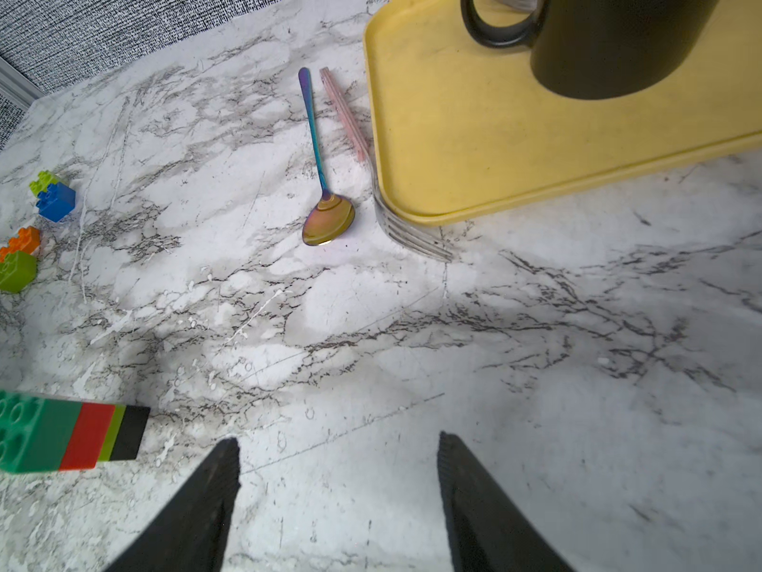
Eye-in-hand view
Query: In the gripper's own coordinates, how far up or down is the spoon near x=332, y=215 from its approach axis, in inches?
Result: The TCP, moving up or down in gripper coordinates to center on the spoon near x=332, y=215, needs to go 1 inch up.
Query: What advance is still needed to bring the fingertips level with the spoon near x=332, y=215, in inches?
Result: Measured along the approach axis, the fingertips are short of the spoon near x=332, y=215 by 6 inches.
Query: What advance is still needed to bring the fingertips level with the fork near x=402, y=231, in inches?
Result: Measured along the approach axis, the fingertips are short of the fork near x=402, y=231 by 5 inches.
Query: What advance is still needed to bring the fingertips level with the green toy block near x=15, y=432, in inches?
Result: Measured along the approach axis, the fingertips are short of the green toy block near x=15, y=432 by 2 inches.
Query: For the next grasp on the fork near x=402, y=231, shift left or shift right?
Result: In the photo, the fork near x=402, y=231 is found to the right of the gripper.
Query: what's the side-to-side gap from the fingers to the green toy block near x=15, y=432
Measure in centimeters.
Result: The left/right displacement of the green toy block near x=15, y=432 relative to the tool tip is 16 centimeters left.
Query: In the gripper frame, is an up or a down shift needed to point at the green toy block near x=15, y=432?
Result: In the tool frame, pointing straight at the green toy block near x=15, y=432 requires the gripper to move down.
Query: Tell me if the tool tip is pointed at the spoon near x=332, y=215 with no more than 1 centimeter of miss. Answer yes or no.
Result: no
